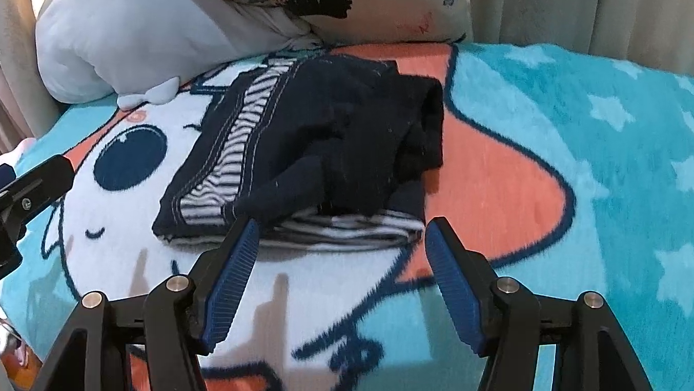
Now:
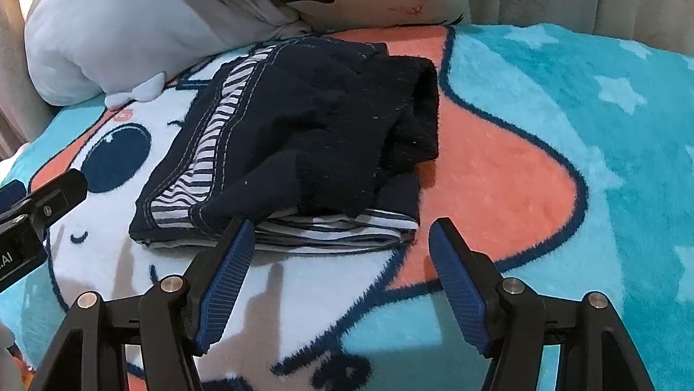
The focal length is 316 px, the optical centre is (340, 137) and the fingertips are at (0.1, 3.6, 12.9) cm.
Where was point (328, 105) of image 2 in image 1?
[346, 117]
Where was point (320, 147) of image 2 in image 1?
[339, 154]
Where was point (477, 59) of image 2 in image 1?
[478, 76]
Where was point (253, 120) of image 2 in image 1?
[278, 128]
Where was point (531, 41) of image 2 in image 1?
[529, 60]
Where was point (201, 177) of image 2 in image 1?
[229, 178]
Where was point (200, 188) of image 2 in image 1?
[229, 188]
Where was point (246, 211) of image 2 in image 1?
[272, 210]
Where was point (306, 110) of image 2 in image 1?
[326, 120]
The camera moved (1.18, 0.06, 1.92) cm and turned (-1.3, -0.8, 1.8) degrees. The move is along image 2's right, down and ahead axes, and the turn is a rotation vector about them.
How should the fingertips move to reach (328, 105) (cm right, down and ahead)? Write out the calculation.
In image 1: (346, 117)
Lens distortion: small
Without the rotation = (346, 117) rotated by (1.3, 0.8, -1.8) degrees = (350, 110)
Shift in x = 350 − 328 = 22 px
Pixels from centre = 350 − 340 = 10 px
Depth = (focal length × move right − pixels from centre × move ahead) / shift = (316 × 1.18 − 10 × 1.92) / 22 = (372.88 − 19.2) / 22 = 353.68 / 22 = 16.1 cm
Right of the camera = (x − centre x) × depth / focal length = (328 − 340) × 16.1 / 316 = -0.6 cm
Down from the camera = (y − centre y) × depth / focal length = (105 − 137) × 16.1 / 316 = -1.6 cm
From the fingertips = (right, down, depth) − fingertips = (-0.6, -1.6, 16.1) − (0.1, 3.6, 12.9) = (-0.7, -5.2, 3.2) cm
Between the fingers? no
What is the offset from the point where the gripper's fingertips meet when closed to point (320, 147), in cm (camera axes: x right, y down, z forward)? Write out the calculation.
In image 1: (339, 154)
Lens distortion: small
Without the rotation = (339, 154) rotated by (1.3, 0.8, -1.8) degrees = (344, 147)
Shift in x = 344 − 320 = 24 px
Pixels from centre = 344 − 340 = 4 px
Depth = (focal length × move right − pixels from centre × move ahead) / shift = (316 × 1.18 − 4 × 1.92) / 24 = (372.88 − 7.68) / 24 = 365.2 / 24 = 15.2 cm
Right of the camera = (x − centre x) × depth / focal length = (320 − 340) × 15.2 / 316 = -1.0 cm
Down from the camera = (y − centre y) × depth / focal length = (147 − 137) × 15.2 / 316 = 0.5 cm
From the fingertips = (right, down, depth) − fingertips = (-1.0, 0.5, 15.2) − (0.1, 3.6, 12.9) = (-1.1, -3.1, 2.3) cm
Between the fingers? no
